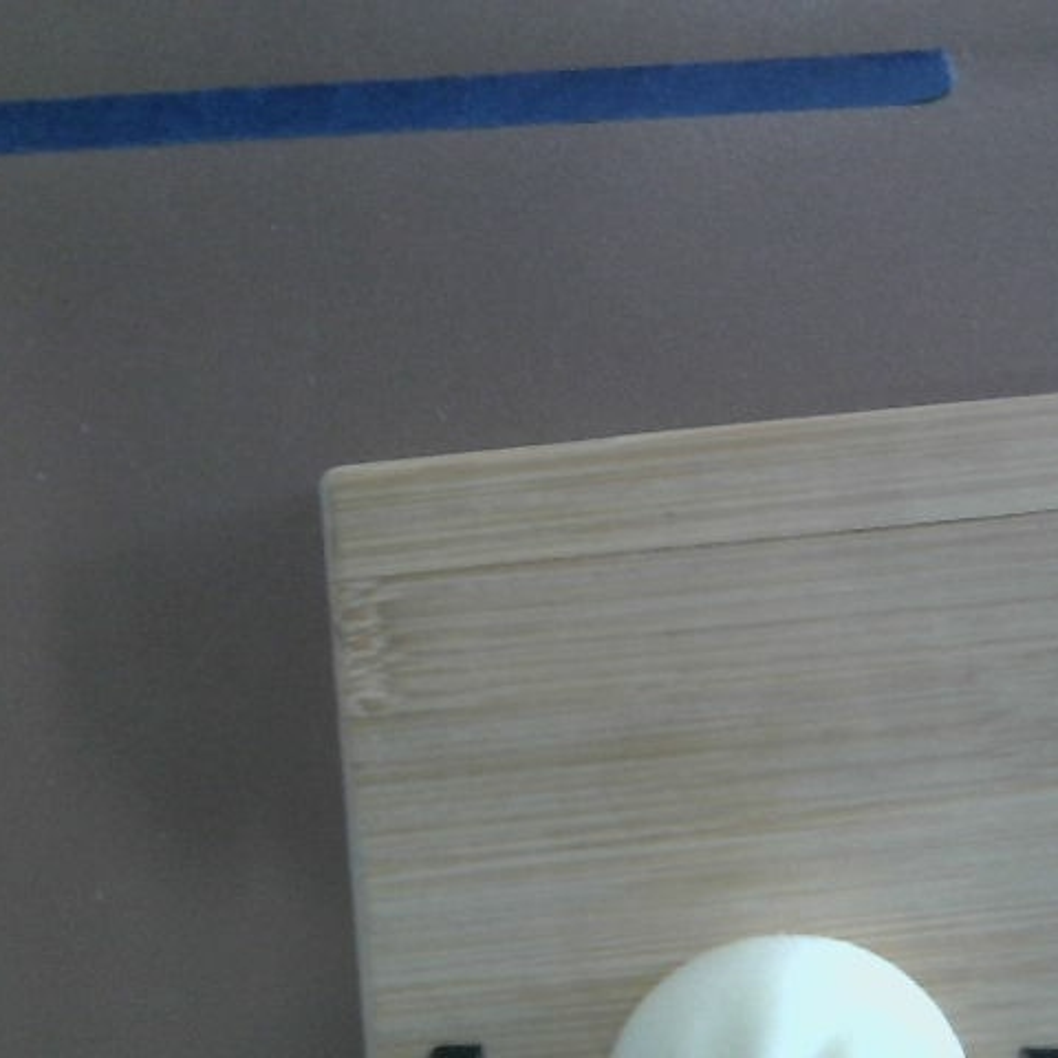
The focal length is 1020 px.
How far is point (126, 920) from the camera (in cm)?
18.5
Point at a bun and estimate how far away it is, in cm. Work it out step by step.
Location: (790, 1003)
Endpoints: (644, 996), (931, 996)
Span in the image = 931 - 644 = 287 px
True span: about 4.3 cm
Distance from the camera = focal length * true span / span in the image = 1020 * 4.3 / 287 = 15.3 cm
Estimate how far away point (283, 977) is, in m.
0.184
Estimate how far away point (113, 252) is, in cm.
18.8
